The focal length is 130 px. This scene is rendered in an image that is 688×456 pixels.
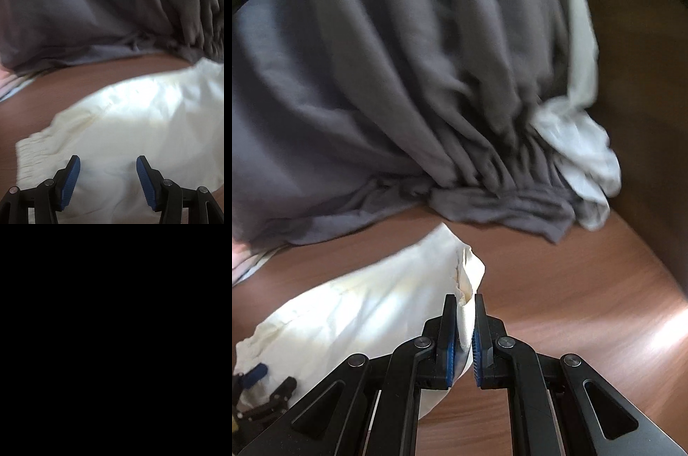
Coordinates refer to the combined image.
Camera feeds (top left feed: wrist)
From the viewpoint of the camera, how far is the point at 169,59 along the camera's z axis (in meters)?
0.311

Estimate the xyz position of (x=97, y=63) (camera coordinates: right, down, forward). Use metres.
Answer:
(-0.038, -0.128, 0.317)

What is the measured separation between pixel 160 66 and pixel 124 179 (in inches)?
10.50

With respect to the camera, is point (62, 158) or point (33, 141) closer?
point (62, 158)

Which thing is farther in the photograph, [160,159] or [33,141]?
[33,141]

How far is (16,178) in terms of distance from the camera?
13.1cm

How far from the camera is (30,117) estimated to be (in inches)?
8.40

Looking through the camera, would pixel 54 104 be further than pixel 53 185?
Yes

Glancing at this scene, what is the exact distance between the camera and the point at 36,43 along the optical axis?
0.246 metres

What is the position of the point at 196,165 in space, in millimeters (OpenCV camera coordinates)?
(106, 63, 121)

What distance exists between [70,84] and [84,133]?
14.6cm

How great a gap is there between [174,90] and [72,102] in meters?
0.181

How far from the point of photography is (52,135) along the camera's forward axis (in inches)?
6.64

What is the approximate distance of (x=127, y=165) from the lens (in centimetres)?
13.3

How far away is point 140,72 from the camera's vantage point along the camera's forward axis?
0.881 ft

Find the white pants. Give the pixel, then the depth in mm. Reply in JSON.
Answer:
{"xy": [151, 117], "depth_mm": 170}

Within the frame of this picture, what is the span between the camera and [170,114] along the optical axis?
17.0cm

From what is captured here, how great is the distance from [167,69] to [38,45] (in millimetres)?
332
